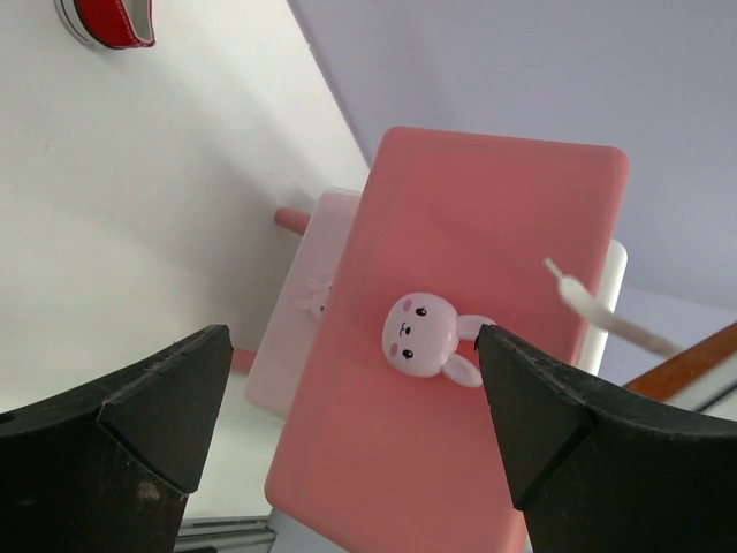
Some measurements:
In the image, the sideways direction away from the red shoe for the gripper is right.
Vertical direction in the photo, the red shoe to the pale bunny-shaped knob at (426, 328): down.
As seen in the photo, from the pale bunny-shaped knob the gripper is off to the left.
